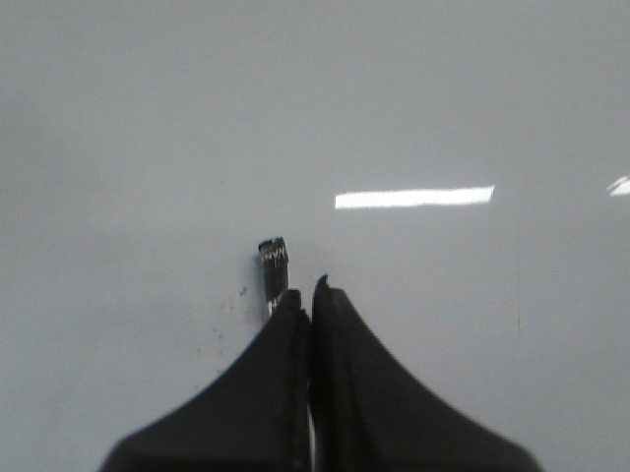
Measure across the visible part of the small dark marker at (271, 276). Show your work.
Actual size: about 1.8 cm
Opposite edges: (263, 278), (287, 274)
Size in pixels = sqrt((287 - 263)^2 + (278 - 274)^2) = 24 px
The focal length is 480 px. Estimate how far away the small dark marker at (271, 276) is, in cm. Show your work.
Depth = focal length * actual size / size in pixels = 480 * 1.8 / 24 = 36.0 cm
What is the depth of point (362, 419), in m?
0.07
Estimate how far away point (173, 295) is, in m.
0.39
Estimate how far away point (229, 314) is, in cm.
38.8
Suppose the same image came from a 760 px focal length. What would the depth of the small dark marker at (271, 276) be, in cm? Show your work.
Depth = focal length * actual size / size in pixels = 760 * 1.8 / 24 = 57.0 cm
